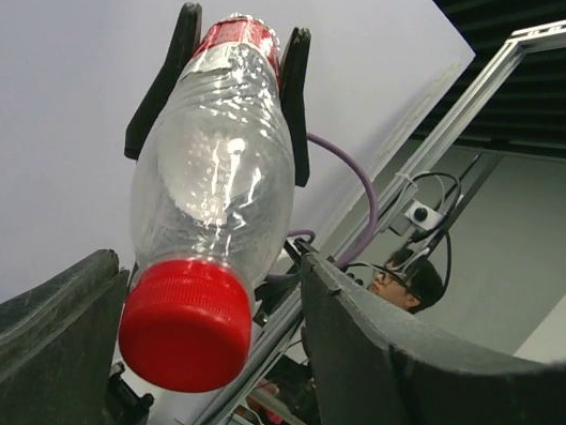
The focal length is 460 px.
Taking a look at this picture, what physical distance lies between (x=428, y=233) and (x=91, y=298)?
0.769 m

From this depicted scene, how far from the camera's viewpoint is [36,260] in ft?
2.303

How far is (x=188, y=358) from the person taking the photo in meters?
0.116

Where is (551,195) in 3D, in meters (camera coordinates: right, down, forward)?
(1.877, -0.122, 3.503)

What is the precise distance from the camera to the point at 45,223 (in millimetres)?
696

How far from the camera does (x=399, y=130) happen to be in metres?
0.900

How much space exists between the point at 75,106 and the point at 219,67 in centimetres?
59.5

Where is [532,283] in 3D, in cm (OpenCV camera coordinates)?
(157.9, 45.0, 316.9)

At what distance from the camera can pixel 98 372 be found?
0.369ft

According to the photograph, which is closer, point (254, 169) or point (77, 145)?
point (254, 169)

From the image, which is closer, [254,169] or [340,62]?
[254,169]

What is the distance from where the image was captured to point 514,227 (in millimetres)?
3535

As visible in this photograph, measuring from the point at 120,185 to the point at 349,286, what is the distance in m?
0.677

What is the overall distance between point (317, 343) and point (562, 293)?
10.998 feet

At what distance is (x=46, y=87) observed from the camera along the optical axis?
660 millimetres

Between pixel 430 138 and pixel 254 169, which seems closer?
pixel 254 169

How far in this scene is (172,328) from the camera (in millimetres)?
112

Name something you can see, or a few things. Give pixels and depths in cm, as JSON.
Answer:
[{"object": "red-capped bottle", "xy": [212, 181], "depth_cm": 14.7}]
